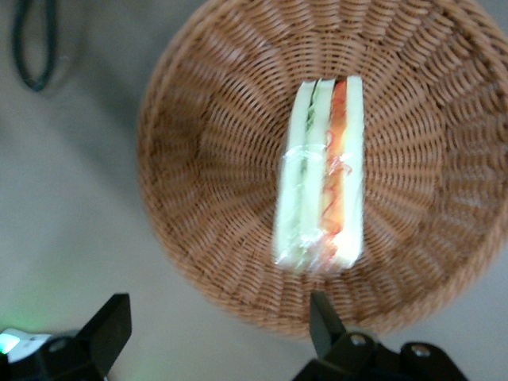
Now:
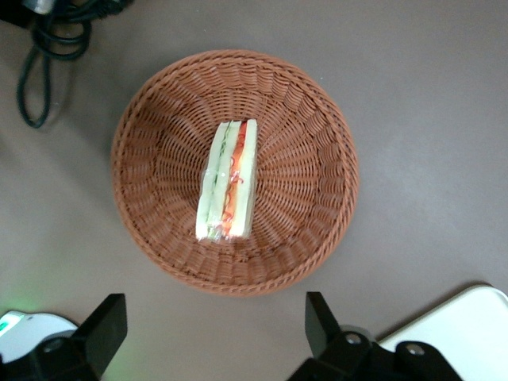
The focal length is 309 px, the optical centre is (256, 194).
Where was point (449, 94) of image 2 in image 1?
out of view
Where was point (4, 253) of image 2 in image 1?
[0, 256]
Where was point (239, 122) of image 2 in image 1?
[331, 81]
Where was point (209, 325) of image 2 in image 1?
[259, 363]
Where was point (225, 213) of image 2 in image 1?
[326, 220]
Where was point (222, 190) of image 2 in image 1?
[317, 184]
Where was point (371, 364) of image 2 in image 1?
on the gripper
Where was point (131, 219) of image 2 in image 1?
[164, 221]
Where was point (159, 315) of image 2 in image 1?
[193, 345]
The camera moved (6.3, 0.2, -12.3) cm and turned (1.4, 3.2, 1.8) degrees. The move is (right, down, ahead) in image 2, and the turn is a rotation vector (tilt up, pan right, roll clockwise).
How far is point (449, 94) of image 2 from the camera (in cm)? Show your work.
In image 1: out of view, so can't triangulate
Depth ≈ 36.5 cm
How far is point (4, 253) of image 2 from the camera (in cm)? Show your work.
In image 1: (0, 256)
Lens distortion: small
With the camera's turn undone = (0, 256) rotated by (-1.4, -3.2, -1.8) degrees = (-30, 276)
Shift in x = -30 - 4 = -34 px
Pixels from centre = -30 - 256 = -286 px
Depth = (focal length · move right - pixels from centre · move ahead) / shift = (309 · 6.3 - (-286) · (-12.3)) / (-34) = (1946.7 - 3517.8) / (-34) = -1571.1 / (-34) = 46.2 cm
